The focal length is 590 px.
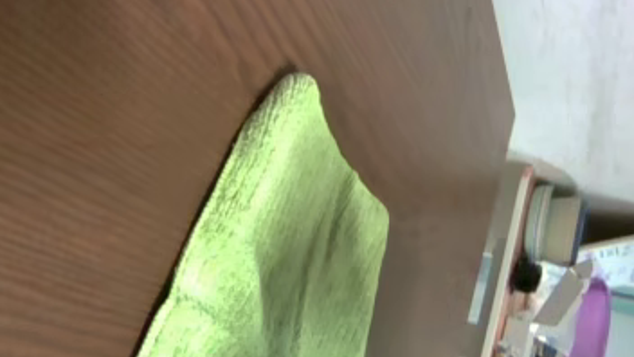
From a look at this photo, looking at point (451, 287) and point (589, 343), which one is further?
point (589, 343)

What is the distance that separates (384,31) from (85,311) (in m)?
0.33

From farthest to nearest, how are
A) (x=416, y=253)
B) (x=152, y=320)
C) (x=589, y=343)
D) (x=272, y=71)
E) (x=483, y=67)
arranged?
(x=589, y=343), (x=483, y=67), (x=416, y=253), (x=272, y=71), (x=152, y=320)

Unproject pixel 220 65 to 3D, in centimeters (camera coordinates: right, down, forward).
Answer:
(-4.8, -5.5, 28.4)

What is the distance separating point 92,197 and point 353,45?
0.836 ft

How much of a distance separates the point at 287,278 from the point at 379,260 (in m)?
0.17

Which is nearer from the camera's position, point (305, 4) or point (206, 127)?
point (206, 127)

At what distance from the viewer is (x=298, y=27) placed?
34.7 cm

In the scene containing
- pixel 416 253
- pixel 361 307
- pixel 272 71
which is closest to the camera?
pixel 272 71

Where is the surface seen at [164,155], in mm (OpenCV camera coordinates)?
(-69, -10, 257)

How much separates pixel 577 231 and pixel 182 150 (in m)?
1.39

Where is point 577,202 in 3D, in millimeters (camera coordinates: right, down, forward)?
(602, 59, 1491)

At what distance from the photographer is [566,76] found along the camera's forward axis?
1.01m

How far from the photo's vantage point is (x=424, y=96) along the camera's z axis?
600 mm

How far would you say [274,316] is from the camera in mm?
368

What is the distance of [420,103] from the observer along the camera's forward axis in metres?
0.59

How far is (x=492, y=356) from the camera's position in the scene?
4.341 ft

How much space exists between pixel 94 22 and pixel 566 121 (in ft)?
3.63

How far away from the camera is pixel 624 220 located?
5.515 feet

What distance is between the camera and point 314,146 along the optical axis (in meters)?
0.38

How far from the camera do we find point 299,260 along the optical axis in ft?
1.28

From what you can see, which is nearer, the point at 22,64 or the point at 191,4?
the point at 22,64

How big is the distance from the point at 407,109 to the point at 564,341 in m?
1.45
